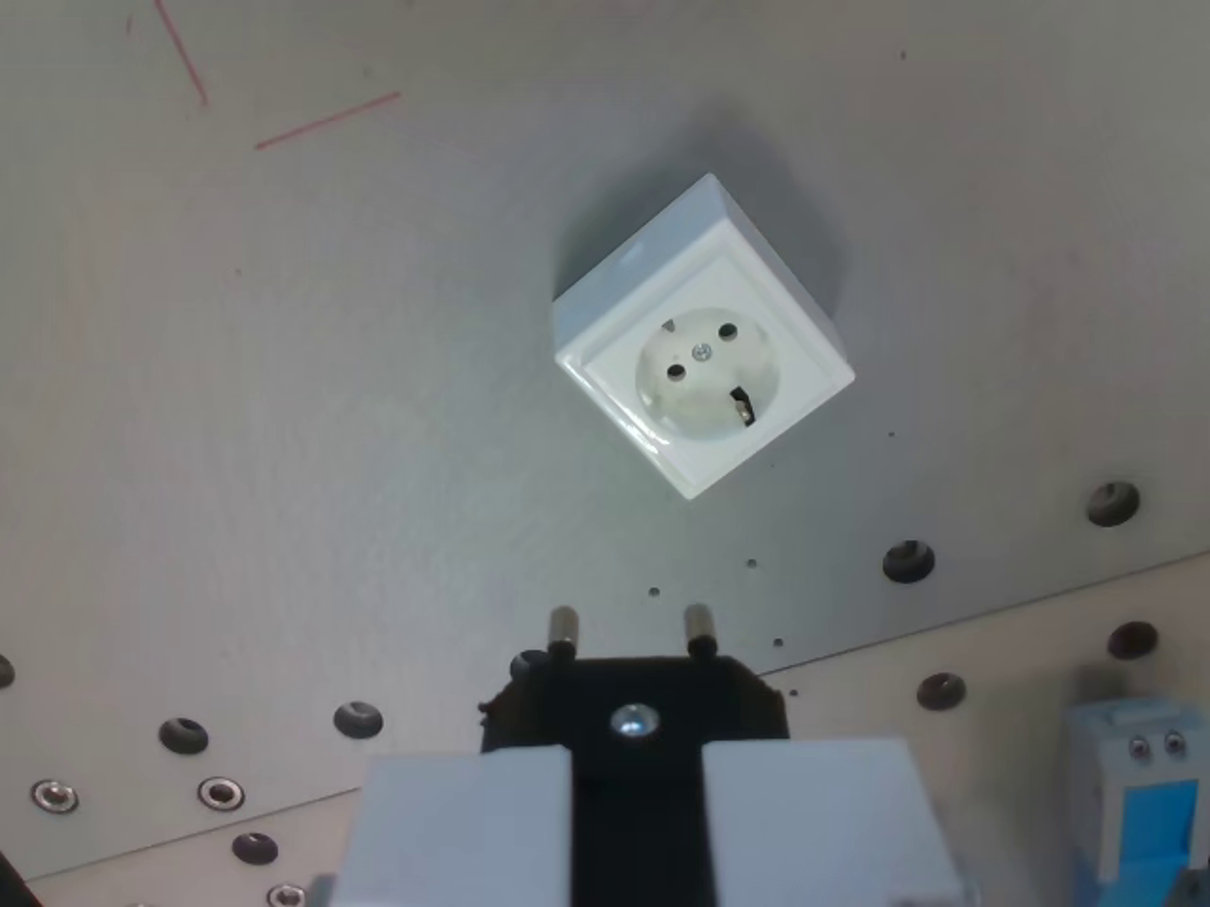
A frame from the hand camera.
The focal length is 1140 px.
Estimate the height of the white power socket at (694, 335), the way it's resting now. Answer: Around 5.3 centimetres.
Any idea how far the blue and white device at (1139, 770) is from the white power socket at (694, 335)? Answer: Around 22.3 centimetres.
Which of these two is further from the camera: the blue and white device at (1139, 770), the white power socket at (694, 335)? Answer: The blue and white device.
